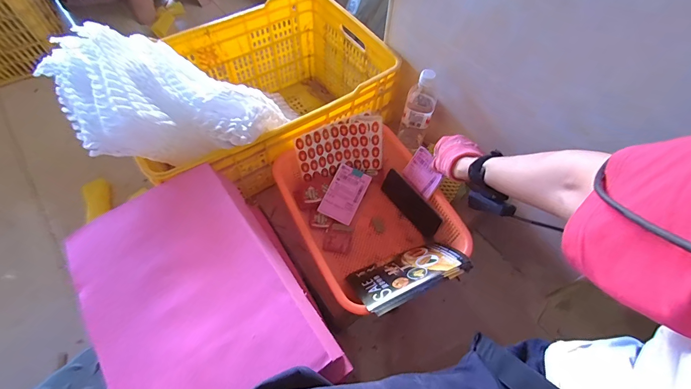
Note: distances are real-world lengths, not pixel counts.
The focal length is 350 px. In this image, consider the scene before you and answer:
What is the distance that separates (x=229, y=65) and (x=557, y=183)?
847 mm

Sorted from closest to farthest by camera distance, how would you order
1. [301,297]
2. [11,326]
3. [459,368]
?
[459,368] → [301,297] → [11,326]

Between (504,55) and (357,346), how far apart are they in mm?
615

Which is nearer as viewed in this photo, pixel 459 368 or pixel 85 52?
pixel 459 368

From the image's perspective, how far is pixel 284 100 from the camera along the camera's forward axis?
3.459 ft

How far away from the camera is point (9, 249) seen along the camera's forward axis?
2.713 feet

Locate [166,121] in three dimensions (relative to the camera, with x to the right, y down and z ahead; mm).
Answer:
(-309, -126, 607)

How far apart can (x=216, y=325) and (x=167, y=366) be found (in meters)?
0.074

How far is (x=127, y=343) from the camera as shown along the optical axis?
46.1 centimetres

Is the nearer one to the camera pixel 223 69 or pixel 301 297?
pixel 301 297

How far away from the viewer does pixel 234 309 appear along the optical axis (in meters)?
0.499

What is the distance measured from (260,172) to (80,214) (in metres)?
0.506

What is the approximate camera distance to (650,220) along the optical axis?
210 millimetres

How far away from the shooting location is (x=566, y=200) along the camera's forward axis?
0.359 metres

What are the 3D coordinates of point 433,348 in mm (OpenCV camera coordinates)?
(264, 462, 1051)

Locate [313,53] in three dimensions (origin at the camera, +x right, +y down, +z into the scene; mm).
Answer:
(-97, -427, 1060)

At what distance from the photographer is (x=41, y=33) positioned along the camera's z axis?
1.060m

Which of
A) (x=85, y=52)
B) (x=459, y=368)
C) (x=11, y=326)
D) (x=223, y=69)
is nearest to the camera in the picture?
(x=459, y=368)

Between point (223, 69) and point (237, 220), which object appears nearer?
point (237, 220)

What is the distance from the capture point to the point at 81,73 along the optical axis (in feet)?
1.912

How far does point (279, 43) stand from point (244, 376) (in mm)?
847

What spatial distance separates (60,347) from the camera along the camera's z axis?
2.365ft

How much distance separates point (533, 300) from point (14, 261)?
1.220 meters
